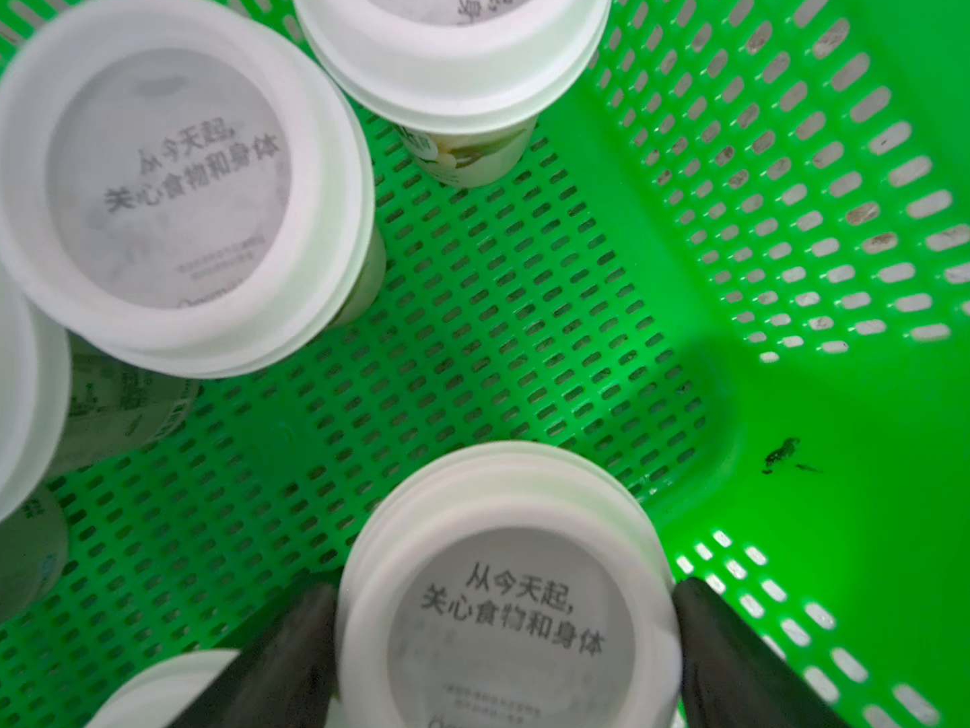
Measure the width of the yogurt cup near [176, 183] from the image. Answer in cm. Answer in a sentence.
The physical width of the yogurt cup near [176, 183] comes out to 6.7 cm.
